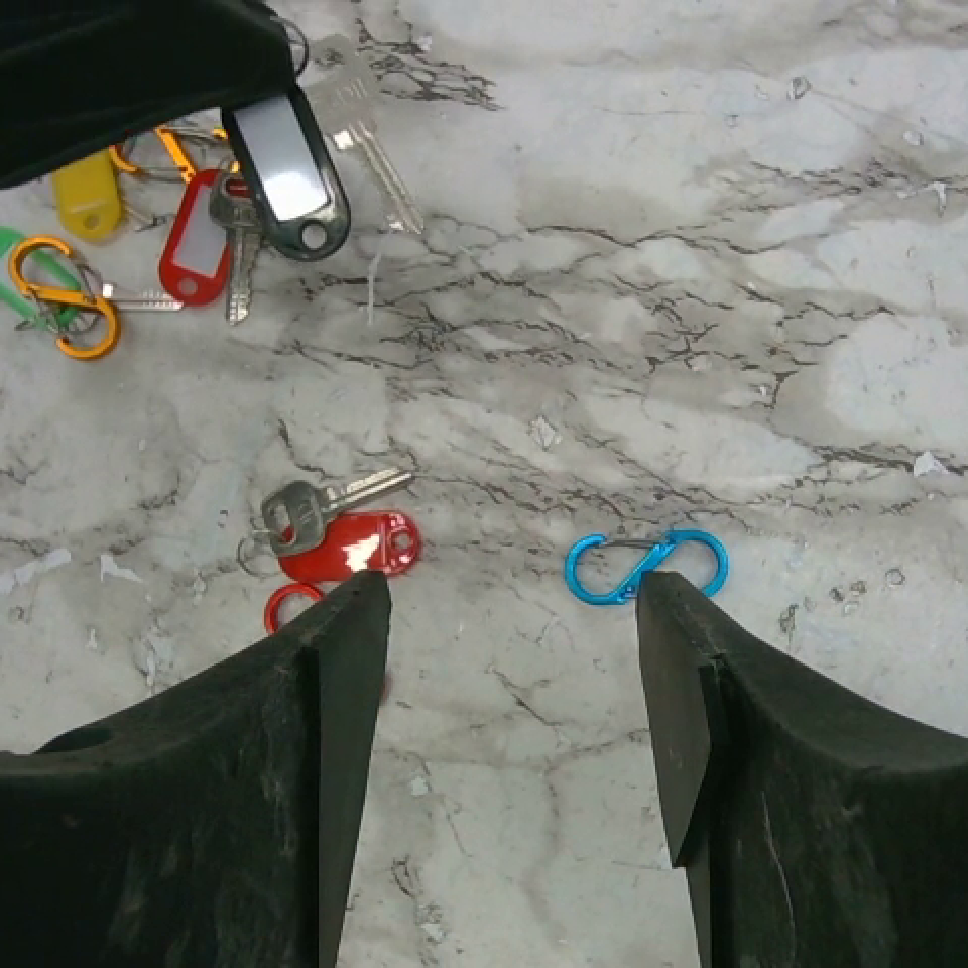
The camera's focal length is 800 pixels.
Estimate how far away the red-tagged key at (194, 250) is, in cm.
27.7
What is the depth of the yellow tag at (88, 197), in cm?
29.2
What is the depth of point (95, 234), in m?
0.286
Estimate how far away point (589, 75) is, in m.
0.274
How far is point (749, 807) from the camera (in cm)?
7.4
